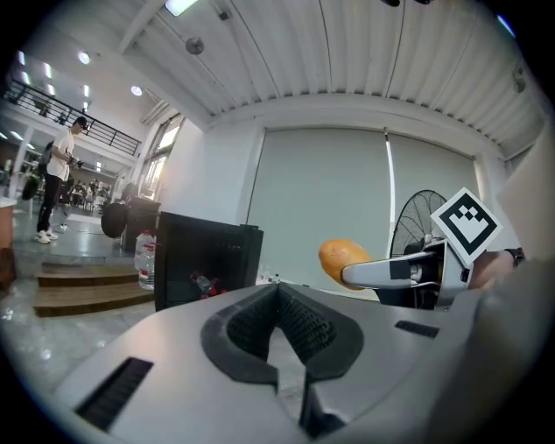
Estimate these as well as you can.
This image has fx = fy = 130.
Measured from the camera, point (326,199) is 159.6 cm away.
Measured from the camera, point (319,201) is 161.7 cm away.
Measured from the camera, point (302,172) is 173.5 cm away.
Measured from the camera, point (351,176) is 152.4 cm away.
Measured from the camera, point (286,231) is 170.4 cm away.
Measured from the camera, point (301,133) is 182.0 cm away.
